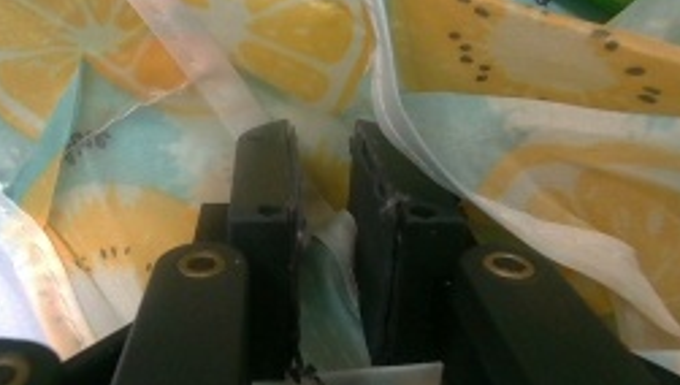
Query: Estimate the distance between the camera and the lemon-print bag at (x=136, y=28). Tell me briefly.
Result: Looks like 10.7 centimetres.
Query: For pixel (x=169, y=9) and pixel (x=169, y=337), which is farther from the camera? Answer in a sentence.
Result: It would be pixel (x=169, y=9).
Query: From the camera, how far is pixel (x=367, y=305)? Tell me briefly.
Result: Roughly 8.9 centimetres.
